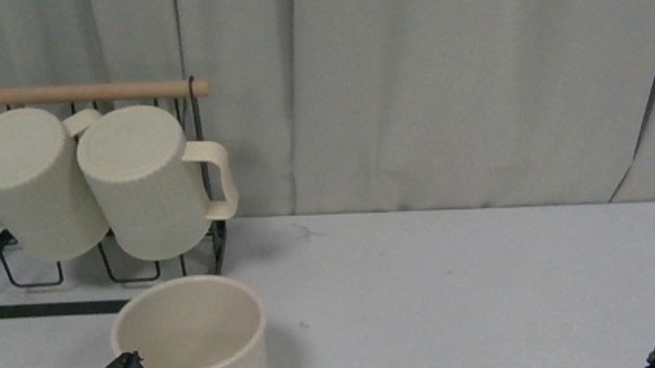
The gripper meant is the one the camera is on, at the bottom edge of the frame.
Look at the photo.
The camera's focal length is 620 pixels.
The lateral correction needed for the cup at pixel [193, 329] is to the left.
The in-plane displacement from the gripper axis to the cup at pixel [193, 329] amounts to 9.8 cm to the left and 21.6 cm down.
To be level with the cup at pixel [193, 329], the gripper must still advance 26.0 cm.
